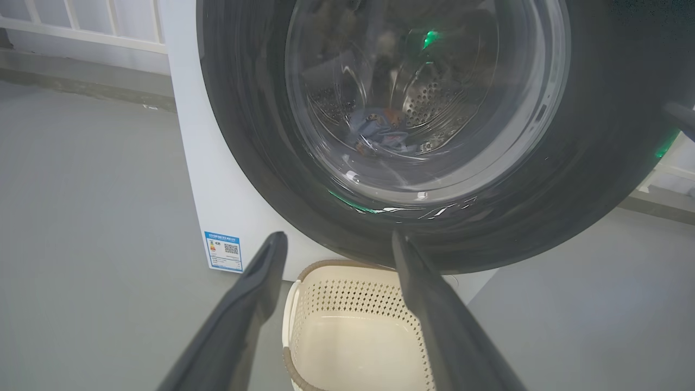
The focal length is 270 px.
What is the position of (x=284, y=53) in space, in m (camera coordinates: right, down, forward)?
(-0.079, -0.169, 0.318)

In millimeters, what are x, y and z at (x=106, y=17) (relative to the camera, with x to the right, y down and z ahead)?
(-938, -672, 941)

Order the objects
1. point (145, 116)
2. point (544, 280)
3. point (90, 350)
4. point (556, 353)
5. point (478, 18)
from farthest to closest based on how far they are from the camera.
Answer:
point (145, 116) → point (544, 280) → point (556, 353) → point (90, 350) → point (478, 18)

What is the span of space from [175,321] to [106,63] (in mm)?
1218

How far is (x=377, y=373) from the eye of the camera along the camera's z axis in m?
0.484

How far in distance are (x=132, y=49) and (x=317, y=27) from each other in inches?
46.07

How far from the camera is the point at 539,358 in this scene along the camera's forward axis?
54.8cm

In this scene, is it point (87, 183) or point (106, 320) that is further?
point (87, 183)

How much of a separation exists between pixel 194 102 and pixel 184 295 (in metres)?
0.396

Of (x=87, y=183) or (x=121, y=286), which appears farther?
(x=87, y=183)

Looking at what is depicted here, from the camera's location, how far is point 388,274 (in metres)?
0.501

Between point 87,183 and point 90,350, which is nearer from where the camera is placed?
point 90,350

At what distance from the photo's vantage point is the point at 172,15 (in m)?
0.302

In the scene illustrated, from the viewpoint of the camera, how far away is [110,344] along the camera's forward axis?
42.9 centimetres

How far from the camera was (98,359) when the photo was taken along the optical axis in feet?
1.333

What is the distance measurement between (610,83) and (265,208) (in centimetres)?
48.6

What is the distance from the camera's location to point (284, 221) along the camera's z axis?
1.535ft

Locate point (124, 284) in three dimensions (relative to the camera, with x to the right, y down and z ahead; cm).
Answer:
(-46.0, 19.2, 51.8)

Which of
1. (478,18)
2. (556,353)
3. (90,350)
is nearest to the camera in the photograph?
(478,18)

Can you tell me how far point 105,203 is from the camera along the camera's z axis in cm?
66.8

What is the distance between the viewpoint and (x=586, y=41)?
0.261 metres

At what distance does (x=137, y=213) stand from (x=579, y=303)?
121.4cm

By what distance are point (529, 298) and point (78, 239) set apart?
111.7 centimetres
